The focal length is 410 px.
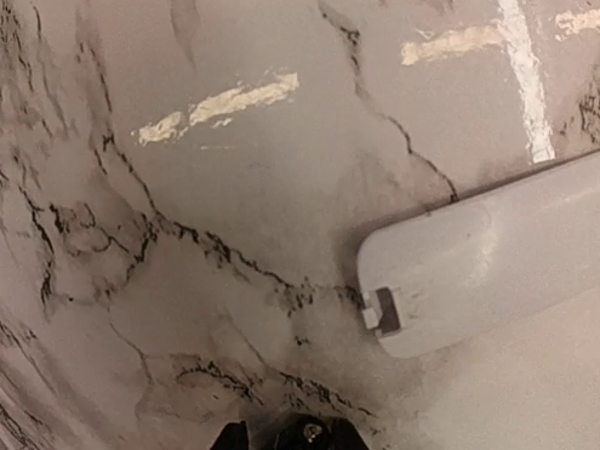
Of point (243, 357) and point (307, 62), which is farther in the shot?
point (243, 357)

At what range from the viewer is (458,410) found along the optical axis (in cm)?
8.7

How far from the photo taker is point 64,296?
0.089 metres

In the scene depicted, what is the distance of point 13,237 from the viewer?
0.085 metres

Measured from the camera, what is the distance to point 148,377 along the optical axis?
94mm

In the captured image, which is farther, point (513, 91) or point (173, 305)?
point (173, 305)

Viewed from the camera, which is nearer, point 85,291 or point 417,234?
point 417,234

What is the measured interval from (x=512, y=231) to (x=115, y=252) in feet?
0.261

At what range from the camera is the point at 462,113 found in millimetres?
65

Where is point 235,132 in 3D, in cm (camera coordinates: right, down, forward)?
(-1.1, -1.6, 7.1)

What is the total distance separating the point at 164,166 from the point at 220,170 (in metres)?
0.011

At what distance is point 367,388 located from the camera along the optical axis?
8.7 cm

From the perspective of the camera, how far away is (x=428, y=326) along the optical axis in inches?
2.74

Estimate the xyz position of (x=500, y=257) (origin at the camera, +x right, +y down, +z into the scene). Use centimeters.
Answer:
(3.6, 0.6, 6.9)

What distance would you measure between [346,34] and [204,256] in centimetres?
4.9

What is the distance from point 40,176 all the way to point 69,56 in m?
0.028

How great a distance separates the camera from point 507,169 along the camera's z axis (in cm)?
6.7

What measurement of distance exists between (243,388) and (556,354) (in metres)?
0.074

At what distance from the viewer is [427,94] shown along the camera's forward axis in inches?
2.54

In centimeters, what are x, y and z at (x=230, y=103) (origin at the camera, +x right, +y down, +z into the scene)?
(-1.2, -2.1, 6.9)
